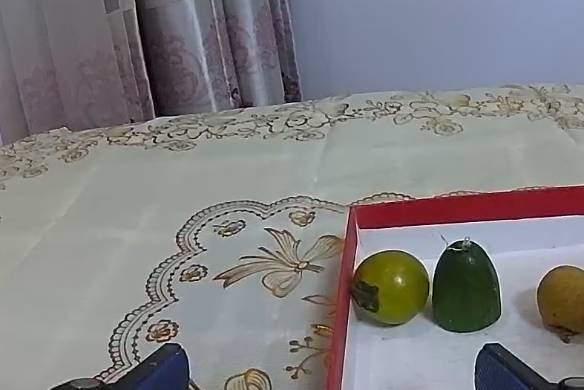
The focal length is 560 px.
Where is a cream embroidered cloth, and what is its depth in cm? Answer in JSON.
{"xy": [63, 252], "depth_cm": 36.0}
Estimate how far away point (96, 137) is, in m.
0.59
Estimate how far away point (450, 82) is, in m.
1.21
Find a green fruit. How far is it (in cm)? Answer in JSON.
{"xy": [467, 303], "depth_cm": 23.9}
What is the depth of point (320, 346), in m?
0.25
